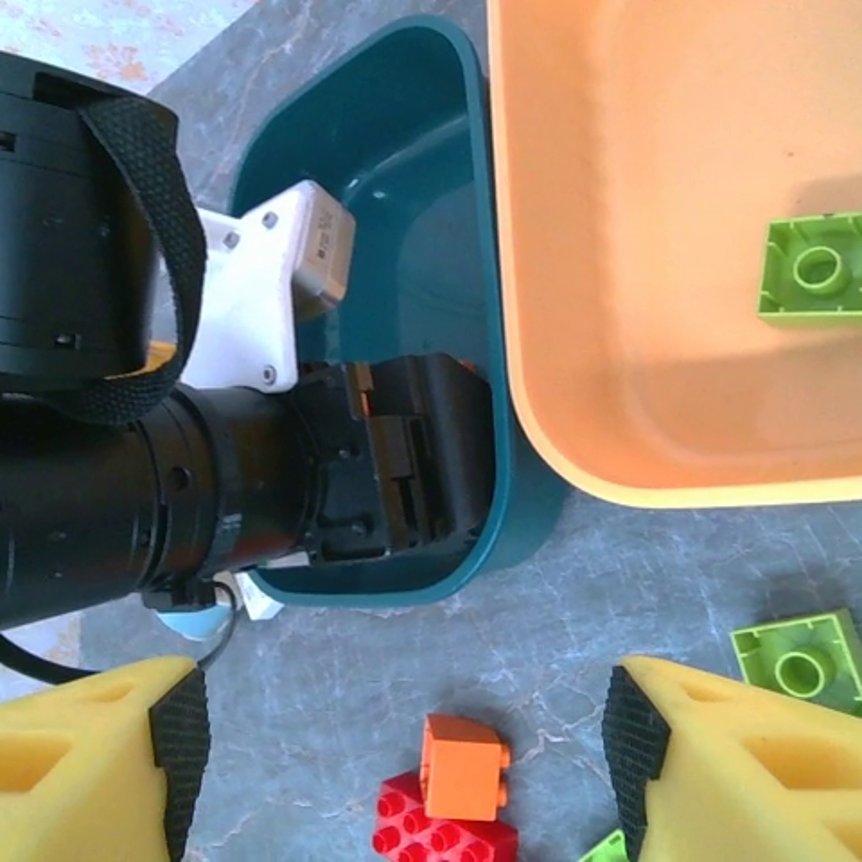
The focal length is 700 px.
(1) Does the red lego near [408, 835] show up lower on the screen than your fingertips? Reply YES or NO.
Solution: YES.
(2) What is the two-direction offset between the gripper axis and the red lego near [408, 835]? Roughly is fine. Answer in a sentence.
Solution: Shift 2 mm to the right and 223 mm down.
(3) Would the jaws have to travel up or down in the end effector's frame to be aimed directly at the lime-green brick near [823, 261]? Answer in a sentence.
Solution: Move up.
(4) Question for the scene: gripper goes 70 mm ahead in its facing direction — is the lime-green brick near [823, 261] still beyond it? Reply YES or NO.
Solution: YES
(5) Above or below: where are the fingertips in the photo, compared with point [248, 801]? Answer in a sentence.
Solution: In the photo, the fingertips are above point [248, 801].
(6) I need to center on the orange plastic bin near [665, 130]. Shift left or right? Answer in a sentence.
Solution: For the orange plastic bin, it's right.
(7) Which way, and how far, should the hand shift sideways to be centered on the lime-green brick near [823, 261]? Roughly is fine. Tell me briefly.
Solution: About 134 mm to the right.
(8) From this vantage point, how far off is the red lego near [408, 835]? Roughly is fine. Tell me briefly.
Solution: Looks like 306 mm.
